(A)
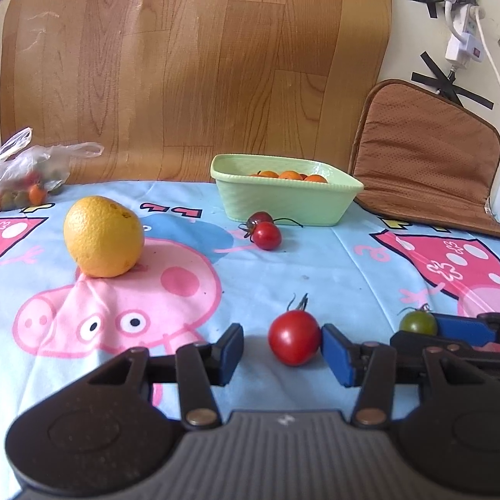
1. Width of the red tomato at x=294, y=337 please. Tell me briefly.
roughly 2.8 cm
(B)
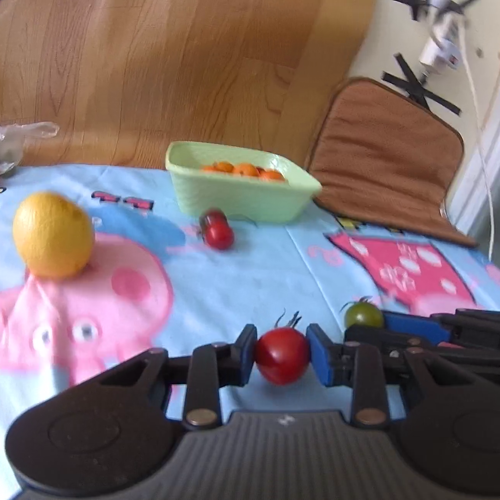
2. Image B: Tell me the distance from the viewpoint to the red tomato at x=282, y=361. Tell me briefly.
The red tomato at x=282, y=361 sits about 13.0 cm away.
